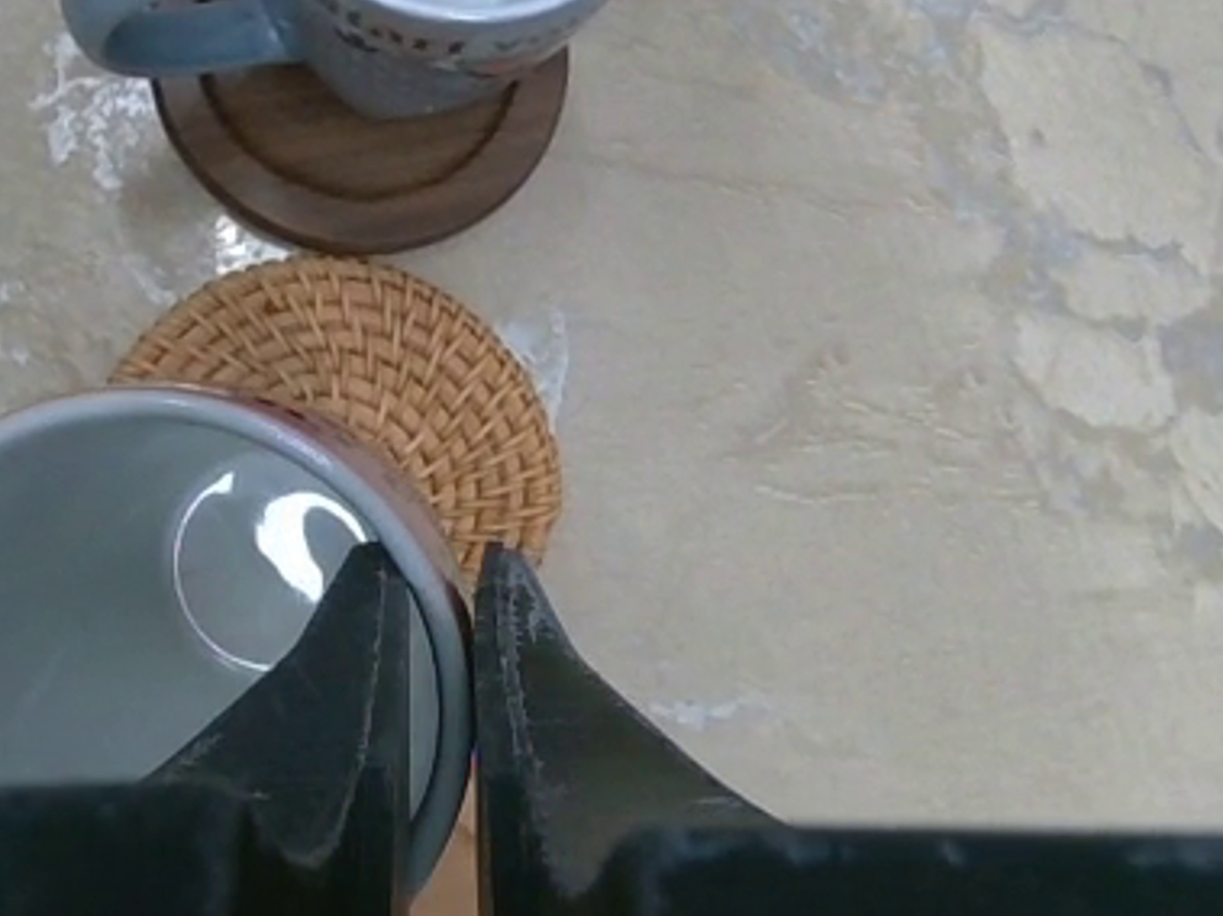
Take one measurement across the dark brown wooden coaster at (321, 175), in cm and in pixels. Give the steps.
True span ≈ 7.4 cm
Opposite edges: (192, 167), (544, 149)
Span in pixels = √((544 − 192)² + (167 − 149)²) = 352 px
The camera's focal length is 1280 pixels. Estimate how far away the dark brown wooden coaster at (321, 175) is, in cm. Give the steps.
Distance from the camera = focal length × true span ÷ span in pixels = 1280 × 7.4 ÷ 352 = 26.9 cm
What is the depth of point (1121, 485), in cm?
29.5
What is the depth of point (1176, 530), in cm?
29.6
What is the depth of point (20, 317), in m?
0.26
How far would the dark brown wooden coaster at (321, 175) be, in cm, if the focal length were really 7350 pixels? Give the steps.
Distance from the camera = focal length × true span ÷ span in pixels = 7350 × 7.4 ÷ 352 = 154.5 cm
